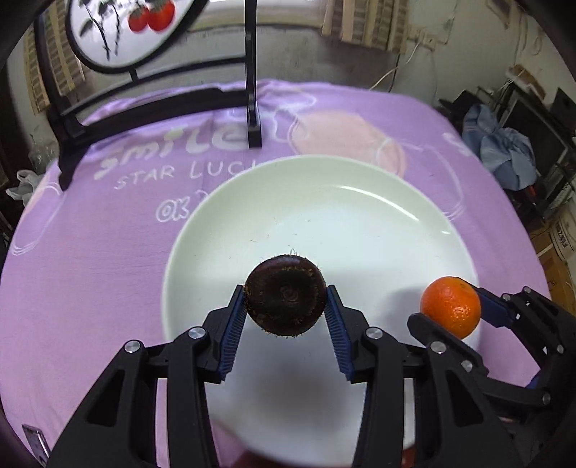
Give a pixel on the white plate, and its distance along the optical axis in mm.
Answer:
(324,202), 206 mm

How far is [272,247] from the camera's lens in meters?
0.18

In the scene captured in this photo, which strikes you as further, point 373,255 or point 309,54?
point 309,54

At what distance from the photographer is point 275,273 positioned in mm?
110

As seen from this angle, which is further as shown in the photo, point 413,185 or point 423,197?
point 413,185

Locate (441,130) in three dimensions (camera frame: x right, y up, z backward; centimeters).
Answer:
(31.9, 21.7, -32.6)

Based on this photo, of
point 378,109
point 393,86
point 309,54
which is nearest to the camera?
point 378,109

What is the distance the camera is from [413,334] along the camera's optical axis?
0.343 ft

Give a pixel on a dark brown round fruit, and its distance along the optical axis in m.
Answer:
(285, 296), 0.106 m

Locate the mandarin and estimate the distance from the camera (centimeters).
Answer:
(451, 307), 9.5 centimeters

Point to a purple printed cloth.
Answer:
(90, 234)

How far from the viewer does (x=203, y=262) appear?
156 mm

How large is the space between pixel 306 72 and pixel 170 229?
0.91m

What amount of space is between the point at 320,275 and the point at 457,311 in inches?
3.42

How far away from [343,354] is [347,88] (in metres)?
0.47

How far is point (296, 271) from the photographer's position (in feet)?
0.36

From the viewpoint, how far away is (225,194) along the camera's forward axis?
17.7 cm

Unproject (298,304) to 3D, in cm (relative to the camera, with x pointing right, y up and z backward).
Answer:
(0.7, -3.3, -10.6)

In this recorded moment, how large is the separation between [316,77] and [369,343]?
1.02 meters

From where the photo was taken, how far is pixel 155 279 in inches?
6.46

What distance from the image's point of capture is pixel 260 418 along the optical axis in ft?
0.34
